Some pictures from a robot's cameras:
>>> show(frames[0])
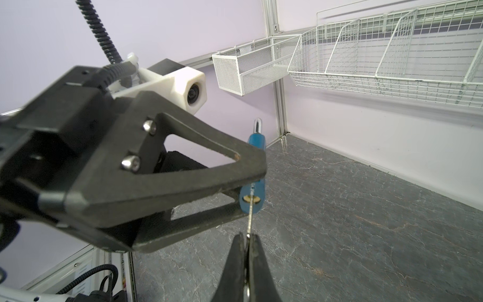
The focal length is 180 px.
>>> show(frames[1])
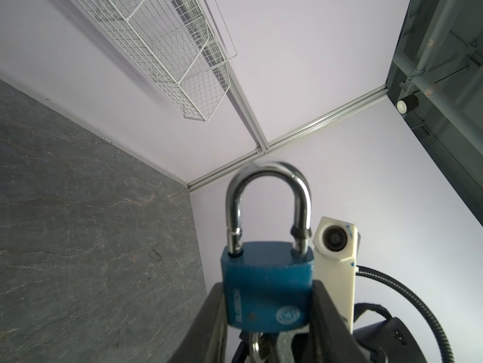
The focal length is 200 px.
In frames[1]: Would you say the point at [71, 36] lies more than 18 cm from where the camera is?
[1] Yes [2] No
1
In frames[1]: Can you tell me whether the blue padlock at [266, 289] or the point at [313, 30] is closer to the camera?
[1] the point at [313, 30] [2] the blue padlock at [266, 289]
2
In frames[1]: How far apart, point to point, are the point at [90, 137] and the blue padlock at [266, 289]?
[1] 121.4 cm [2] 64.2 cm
2
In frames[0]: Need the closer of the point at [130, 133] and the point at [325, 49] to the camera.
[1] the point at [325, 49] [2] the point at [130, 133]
2
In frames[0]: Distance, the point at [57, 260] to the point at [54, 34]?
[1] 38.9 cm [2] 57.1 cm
2
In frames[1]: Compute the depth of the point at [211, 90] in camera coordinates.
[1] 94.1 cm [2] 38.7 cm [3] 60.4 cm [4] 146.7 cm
3
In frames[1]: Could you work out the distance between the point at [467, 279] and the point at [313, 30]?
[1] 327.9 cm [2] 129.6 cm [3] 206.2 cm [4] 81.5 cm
4
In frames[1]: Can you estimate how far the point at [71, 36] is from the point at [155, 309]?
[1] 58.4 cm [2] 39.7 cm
1
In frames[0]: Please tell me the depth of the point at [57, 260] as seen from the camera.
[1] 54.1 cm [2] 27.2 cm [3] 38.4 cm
1
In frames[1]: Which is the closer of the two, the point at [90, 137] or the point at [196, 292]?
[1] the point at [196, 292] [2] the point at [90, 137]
2
